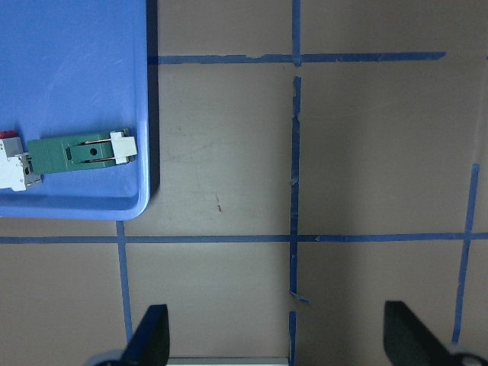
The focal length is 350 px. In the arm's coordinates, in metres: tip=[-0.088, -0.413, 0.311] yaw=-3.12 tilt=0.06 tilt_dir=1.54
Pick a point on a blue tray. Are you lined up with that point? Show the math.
Blue tray: at (73, 55)
Going straight down, the gripper lands at: (257, 186)
Offset right in the picture ~ -0.227 m
Offset up in the picture ~ 0.173 m
Picture right, in the arm's axes = (cos(yaw), sin(yaw)) = (cos(-3.12), sin(-3.12)) = (-1.000, -0.022)
Picture up, in the arm's axes = (-sin(yaw), cos(yaw)) = (0.022, -1.000)
Move = offset right * picture right + offset up * picture up = -0.227 * (-1.000, -0.022) + 0.173 * (0.022, -1.000) = (0.231, -0.168) m
Goal = tip + move = (-0.088, -0.413) + (0.231, -0.168) = (0.143, -0.581) m
Length of the move = sqrt(0.231**2 + (-0.168)**2) = 0.286 m
Lined up (within 0.02 m)? 0.286 >= 0.02, so no
